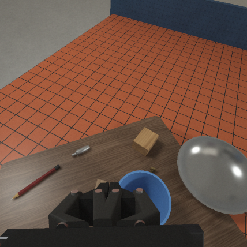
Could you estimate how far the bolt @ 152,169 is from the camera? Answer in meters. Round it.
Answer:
about 0.33 meters
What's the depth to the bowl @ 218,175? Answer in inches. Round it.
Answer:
about 13 inches
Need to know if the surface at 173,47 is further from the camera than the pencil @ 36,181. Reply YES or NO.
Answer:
YES
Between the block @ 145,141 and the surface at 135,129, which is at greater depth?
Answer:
the surface at 135,129
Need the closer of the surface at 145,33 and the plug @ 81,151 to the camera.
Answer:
the plug @ 81,151
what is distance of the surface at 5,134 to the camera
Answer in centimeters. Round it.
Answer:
about 36 centimeters
